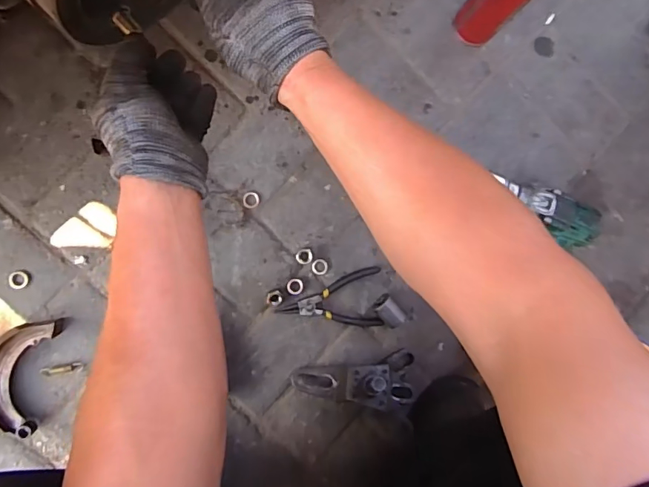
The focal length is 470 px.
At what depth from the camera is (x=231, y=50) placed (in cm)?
31.3

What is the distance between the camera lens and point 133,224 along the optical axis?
319 millimetres

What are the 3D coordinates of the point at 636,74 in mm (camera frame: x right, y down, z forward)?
(463, -251, 723)

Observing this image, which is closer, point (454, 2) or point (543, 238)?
point (543, 238)

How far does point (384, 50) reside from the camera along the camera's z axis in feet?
2.15

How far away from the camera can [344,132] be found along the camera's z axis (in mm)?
309

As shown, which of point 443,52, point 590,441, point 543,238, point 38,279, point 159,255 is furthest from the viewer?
point 443,52

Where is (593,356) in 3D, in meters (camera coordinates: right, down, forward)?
(0.137, 0.058, 0.247)

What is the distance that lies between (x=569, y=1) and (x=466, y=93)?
210 mm

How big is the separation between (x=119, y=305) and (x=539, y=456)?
0.26 metres

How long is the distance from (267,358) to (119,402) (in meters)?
0.35

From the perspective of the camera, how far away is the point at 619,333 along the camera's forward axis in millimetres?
258

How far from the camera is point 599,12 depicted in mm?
719

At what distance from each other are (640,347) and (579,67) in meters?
0.59

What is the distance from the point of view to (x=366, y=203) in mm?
321

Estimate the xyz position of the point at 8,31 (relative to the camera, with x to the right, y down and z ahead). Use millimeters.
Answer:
(-378, -253, 555)

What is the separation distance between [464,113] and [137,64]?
1.620 feet

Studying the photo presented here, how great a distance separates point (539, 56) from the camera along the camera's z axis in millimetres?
696

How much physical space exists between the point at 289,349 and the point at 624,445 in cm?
45.9

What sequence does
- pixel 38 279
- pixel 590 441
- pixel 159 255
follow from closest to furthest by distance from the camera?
1. pixel 590 441
2. pixel 159 255
3. pixel 38 279

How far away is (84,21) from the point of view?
1.137 ft
